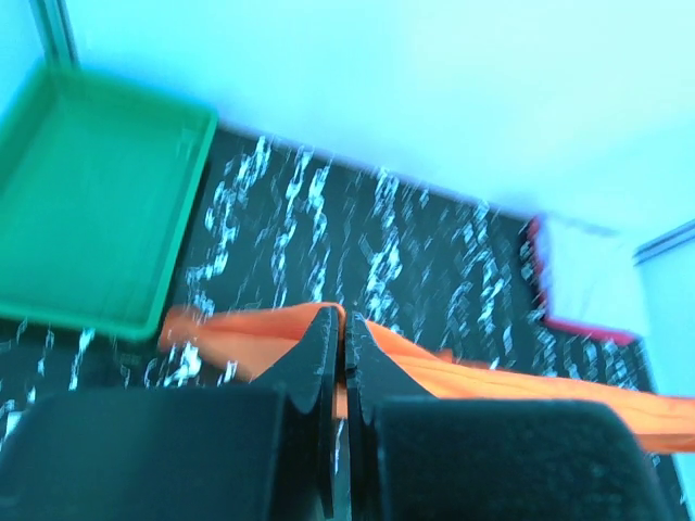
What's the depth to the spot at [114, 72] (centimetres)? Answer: Close to 64.9 cm.
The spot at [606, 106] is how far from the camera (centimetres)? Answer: Approximately 65.1 cm.
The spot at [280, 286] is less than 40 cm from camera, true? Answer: No
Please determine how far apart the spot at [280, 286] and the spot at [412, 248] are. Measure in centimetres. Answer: Roughly 25.8 cm.
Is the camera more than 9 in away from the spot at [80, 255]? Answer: Yes
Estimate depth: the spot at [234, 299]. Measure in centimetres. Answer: That's 60.6 cm.
